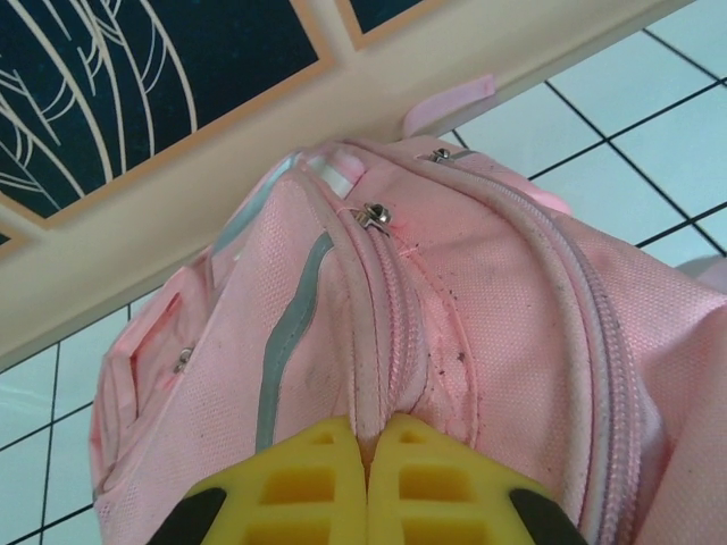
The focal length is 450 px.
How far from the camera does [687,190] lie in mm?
336

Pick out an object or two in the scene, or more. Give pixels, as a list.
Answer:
- student bag [500, 308]

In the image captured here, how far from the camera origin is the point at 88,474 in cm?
41.1

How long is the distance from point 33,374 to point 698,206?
66.6 cm

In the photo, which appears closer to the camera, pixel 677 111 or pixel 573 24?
pixel 677 111

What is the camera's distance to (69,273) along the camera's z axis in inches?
19.08

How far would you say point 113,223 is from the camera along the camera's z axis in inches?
17.88

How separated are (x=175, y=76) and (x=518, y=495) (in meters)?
0.40

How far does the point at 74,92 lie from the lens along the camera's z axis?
0.35 metres

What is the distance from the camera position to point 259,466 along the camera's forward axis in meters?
0.07

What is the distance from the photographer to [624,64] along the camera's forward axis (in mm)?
412

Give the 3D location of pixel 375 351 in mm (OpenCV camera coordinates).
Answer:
(3, 16, 97)

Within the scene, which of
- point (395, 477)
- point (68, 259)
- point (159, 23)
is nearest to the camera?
point (395, 477)

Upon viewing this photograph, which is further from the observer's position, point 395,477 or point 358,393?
point 358,393

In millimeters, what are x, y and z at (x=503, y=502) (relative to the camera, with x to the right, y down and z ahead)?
(19, 31, 60)

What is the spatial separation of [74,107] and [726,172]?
0.51m

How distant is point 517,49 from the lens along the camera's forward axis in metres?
0.44

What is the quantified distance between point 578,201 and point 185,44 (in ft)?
1.11
